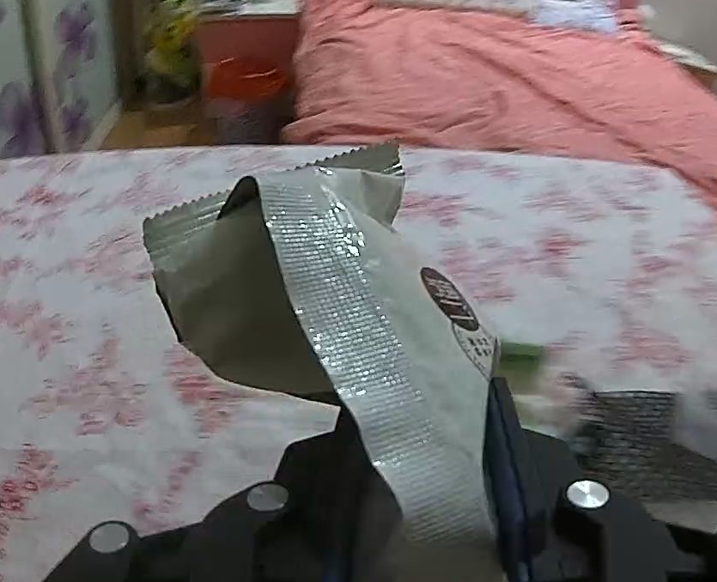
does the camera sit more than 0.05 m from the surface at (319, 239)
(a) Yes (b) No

a

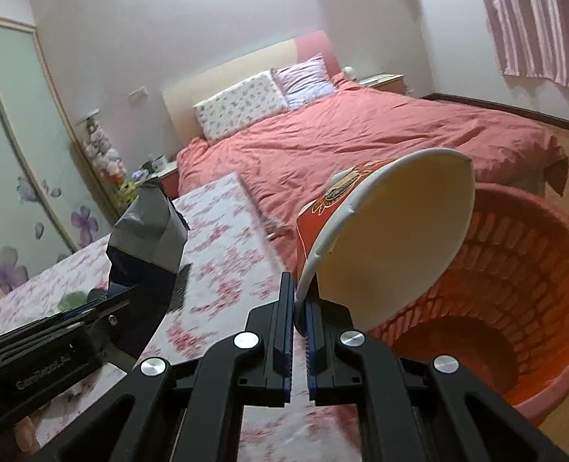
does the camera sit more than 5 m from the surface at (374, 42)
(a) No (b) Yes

a

